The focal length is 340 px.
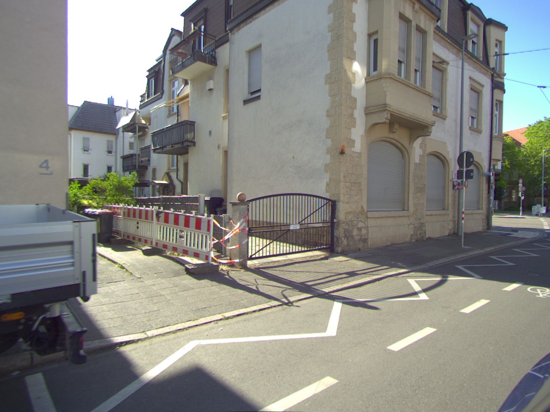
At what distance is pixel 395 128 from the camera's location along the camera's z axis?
1151 centimetres

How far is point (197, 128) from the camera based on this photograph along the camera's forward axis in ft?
56.2

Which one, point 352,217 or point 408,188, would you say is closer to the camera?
point 352,217

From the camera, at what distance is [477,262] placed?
8993 millimetres

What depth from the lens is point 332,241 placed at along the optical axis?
989 cm

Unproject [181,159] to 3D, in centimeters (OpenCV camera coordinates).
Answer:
(-586, -284, 2121)

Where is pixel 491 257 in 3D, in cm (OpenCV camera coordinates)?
(605, 138, 975)

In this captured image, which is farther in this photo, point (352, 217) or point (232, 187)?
point (232, 187)

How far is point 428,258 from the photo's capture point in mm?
9218

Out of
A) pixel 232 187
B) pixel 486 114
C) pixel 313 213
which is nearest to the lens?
pixel 313 213

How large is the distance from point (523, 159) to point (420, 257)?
196ft

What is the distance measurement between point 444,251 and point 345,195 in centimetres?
345

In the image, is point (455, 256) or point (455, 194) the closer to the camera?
point (455, 256)

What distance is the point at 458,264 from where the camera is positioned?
27.8ft

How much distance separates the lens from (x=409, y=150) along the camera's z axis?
1245cm

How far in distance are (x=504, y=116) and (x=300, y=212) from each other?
15.5m

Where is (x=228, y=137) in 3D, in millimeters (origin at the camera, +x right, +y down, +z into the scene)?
(-1943, -2738, 14089)

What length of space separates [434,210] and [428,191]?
2.63 feet

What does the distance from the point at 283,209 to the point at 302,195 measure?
2.88 ft

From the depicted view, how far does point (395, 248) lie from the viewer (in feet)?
34.7

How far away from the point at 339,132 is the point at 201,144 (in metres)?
8.87

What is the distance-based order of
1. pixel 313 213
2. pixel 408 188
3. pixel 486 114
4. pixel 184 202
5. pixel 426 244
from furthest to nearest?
pixel 486 114 > pixel 408 188 > pixel 426 244 > pixel 313 213 > pixel 184 202

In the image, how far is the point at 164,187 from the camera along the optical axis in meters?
23.0
